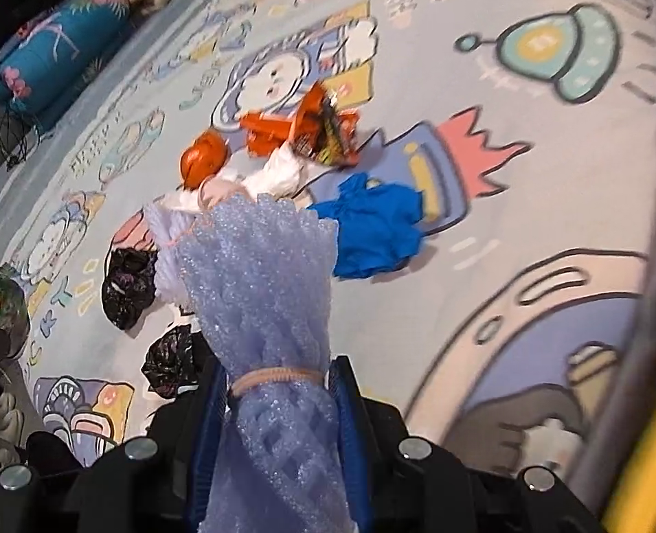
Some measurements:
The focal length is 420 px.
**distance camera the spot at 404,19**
0.45 meters

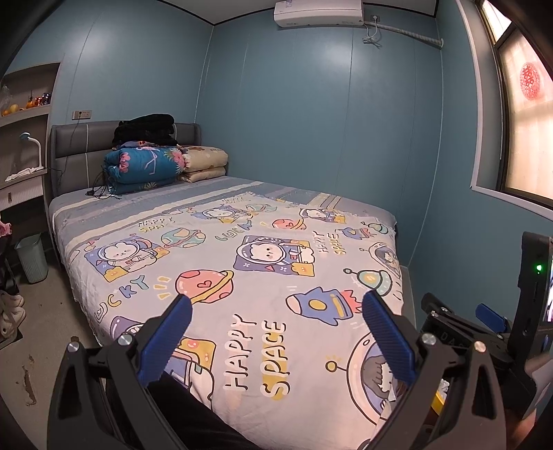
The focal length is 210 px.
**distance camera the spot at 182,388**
0.24 meters

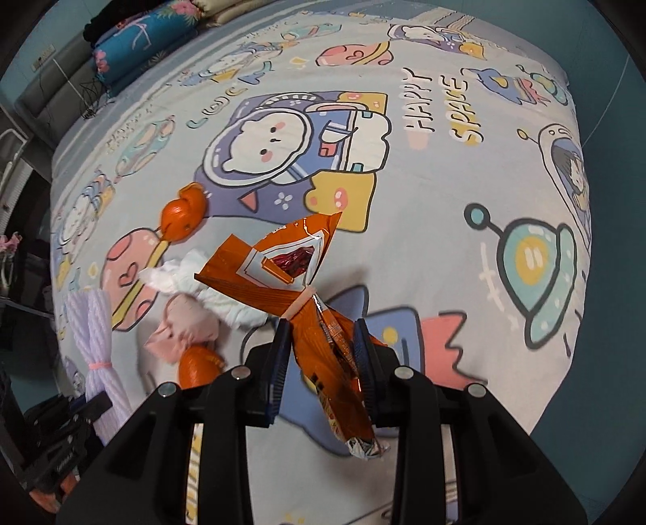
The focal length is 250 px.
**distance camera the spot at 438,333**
0.19 meters

